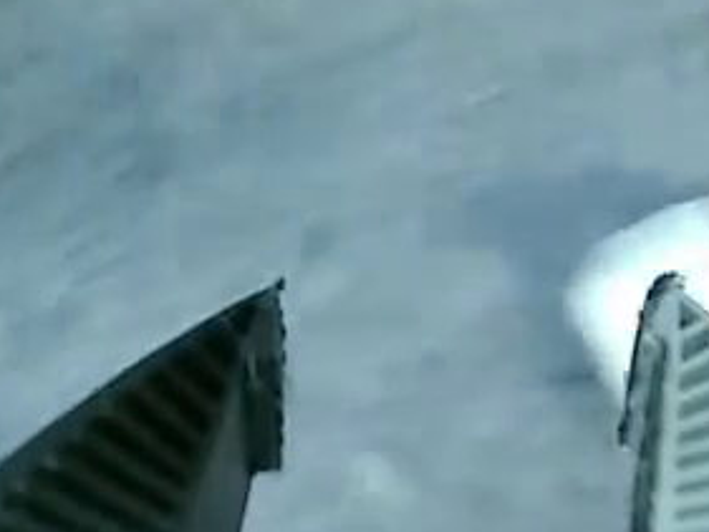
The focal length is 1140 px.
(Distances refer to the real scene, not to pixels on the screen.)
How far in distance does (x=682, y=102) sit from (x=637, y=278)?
0.03 metres

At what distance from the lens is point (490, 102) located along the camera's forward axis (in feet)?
0.57

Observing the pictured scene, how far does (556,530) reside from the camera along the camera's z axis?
189 mm

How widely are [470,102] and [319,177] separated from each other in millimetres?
26

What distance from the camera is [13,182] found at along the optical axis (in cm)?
18.3

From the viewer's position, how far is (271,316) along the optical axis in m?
0.13

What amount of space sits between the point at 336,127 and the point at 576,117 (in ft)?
0.12

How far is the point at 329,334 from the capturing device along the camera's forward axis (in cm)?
18.5

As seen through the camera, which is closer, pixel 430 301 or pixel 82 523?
pixel 82 523

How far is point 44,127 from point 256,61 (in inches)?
1.42

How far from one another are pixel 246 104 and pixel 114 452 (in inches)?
3.30

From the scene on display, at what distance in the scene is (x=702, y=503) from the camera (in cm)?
9.5

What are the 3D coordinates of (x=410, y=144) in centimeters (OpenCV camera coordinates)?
(0.9, -1.9, 17.6)

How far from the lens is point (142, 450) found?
106mm

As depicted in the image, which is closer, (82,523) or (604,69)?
(82,523)

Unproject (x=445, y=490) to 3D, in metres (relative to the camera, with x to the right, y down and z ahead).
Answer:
(0.015, 0.036, 0.190)

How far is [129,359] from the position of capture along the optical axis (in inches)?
7.45

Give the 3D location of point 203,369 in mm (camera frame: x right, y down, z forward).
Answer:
(-16, 11, 118)

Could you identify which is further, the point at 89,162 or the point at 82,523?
the point at 89,162

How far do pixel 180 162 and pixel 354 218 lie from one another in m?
0.03

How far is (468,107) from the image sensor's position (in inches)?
6.82
